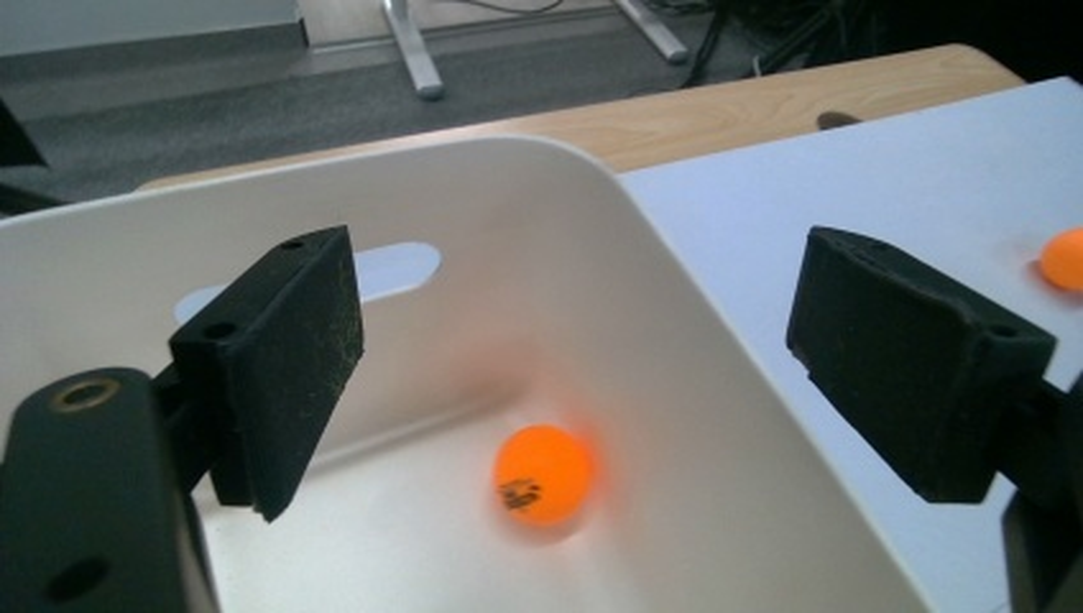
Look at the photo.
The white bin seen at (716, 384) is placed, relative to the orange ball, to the right in this shot.
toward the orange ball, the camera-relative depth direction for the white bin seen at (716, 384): farther
